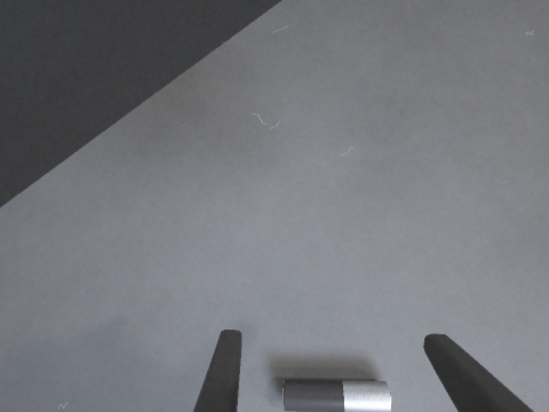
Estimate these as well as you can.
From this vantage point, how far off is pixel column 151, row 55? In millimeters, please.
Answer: 1148
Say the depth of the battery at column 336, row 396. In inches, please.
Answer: 6.9
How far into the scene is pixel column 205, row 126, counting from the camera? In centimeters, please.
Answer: 24.2
